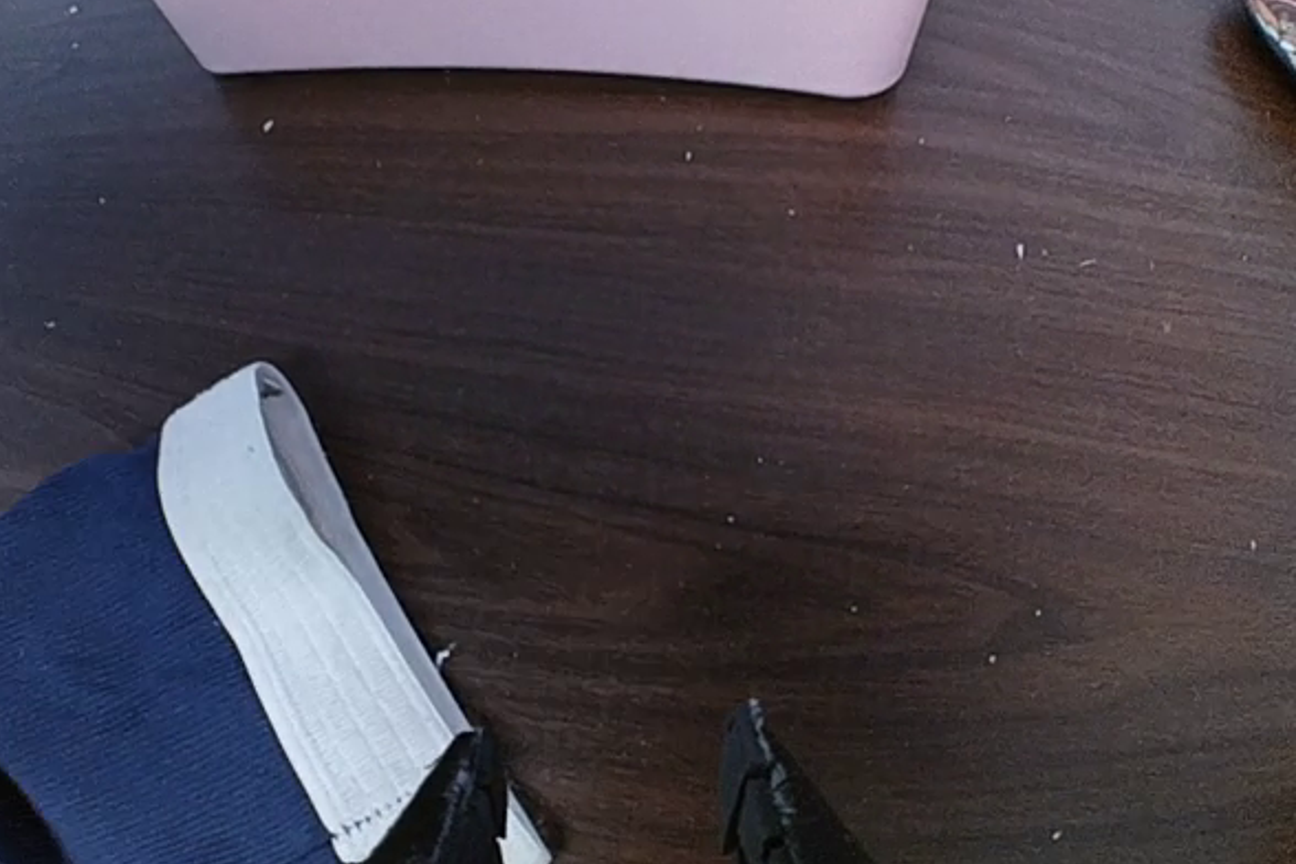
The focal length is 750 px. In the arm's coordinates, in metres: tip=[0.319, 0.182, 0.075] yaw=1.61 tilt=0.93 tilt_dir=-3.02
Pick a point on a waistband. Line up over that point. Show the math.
Waistband: pixel (294, 602)
Spot straight below the gripper: (648, 759)
Error right in the picture ≈ -0.080 m
Error up in the picture ≈ 0.032 m
Picture right, in the arm's axes = (cos(yaw), sin(yaw)) = (cos(1.61), sin(1.61)) = (-0.039, 0.999)
Picture up, in the arm's axes = (-sin(yaw), cos(yaw)) = (-0.999, -0.039)
Move = error right · picture right + error up · picture up = -0.080 · (-0.039, 0.999) + 0.032 · (-0.999, -0.039) = (-0.029, -0.081) m
New position = tip + move = (0.319, 0.182) + (-0.029, -0.081) = (0.290, 0.101) m
Distance to move = √((-0.029)² + (-0.081)²) = 0.086 m
Lined up already (within 0.02 m)? 0.086 ≥ 0.02, so no
